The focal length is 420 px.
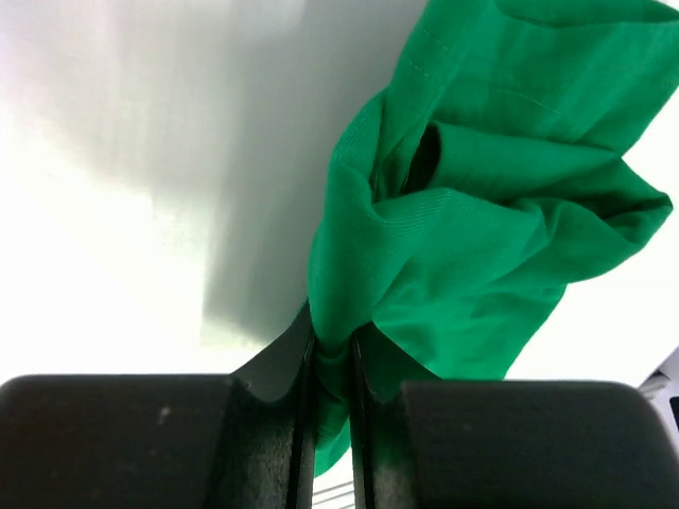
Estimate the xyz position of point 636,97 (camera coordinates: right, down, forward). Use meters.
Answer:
(0.125, -0.068, 0.174)

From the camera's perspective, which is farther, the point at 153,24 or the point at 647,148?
the point at 647,148

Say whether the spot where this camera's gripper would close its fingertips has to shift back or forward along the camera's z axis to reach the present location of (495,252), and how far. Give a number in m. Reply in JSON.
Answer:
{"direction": "forward", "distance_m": 0.021}

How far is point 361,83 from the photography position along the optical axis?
154 mm

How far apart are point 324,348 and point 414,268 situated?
6.3cm

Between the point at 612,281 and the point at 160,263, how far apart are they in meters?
0.350

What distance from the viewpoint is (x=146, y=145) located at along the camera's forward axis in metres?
0.137

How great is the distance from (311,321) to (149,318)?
96 millimetres

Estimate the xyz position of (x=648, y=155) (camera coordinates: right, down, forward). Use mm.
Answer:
(193, -64, 258)

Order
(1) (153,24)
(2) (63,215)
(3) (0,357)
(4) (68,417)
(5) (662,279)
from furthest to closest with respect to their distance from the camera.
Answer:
1. (5) (662,279)
2. (3) (0,357)
3. (2) (63,215)
4. (1) (153,24)
5. (4) (68,417)

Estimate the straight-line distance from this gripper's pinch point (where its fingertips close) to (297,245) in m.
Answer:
0.047

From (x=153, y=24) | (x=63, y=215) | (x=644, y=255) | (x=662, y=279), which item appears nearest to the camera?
(x=153, y=24)

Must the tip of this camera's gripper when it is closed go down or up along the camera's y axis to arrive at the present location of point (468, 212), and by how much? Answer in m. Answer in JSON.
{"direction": "up", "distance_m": 0.035}

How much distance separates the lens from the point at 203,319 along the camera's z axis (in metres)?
0.189

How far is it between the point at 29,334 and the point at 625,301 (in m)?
0.444

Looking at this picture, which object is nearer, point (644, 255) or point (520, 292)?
point (520, 292)

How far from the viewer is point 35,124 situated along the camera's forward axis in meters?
0.121

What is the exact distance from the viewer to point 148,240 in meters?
0.156

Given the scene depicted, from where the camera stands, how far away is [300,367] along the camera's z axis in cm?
8.5

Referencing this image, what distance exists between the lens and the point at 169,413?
3.2 cm

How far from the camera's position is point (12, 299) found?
0.148 metres

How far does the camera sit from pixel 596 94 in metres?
0.167

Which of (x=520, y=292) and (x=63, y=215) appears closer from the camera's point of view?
(x=63, y=215)

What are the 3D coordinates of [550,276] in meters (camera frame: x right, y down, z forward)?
(0.098, 0.009, 0.193)

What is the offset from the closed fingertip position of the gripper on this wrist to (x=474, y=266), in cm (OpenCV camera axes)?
(5.9, -1.4, 2.2)

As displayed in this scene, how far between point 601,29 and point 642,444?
0.559 feet
